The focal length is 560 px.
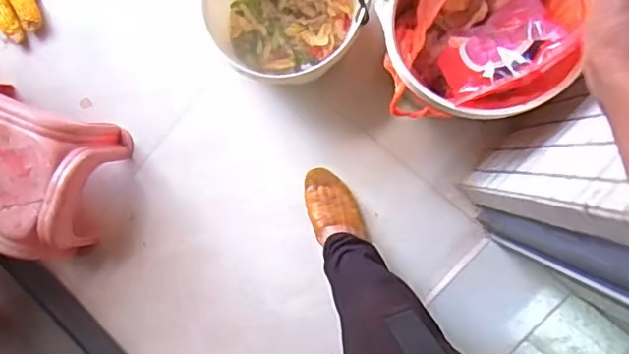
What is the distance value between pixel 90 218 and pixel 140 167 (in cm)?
16.8

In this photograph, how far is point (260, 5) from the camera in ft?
3.415

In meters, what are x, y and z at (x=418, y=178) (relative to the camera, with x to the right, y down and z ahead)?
(0.183, 0.002, 1.104)

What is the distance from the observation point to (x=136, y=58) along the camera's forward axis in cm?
111.6

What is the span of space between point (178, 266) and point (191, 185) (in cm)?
17.4

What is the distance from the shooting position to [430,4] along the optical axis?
866mm

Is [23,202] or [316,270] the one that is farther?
[316,270]

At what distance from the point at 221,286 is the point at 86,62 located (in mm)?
549

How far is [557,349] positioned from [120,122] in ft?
3.004

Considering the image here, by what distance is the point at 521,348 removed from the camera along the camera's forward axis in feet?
3.611

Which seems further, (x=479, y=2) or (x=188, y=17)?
(x=188, y=17)

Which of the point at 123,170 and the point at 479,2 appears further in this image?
the point at 123,170

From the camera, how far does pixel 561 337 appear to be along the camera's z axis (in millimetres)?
1060

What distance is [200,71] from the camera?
1100 millimetres

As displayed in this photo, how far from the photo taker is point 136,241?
44.95 inches

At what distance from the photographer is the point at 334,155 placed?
3.629 ft

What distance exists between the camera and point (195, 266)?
3.760ft

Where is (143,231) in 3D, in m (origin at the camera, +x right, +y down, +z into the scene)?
(-0.368, 0.117, 1.147)

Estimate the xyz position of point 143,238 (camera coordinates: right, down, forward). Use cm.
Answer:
(-36.7, 13.1, 114.3)

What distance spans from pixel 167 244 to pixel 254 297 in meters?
0.212

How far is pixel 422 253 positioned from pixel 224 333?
42.4cm
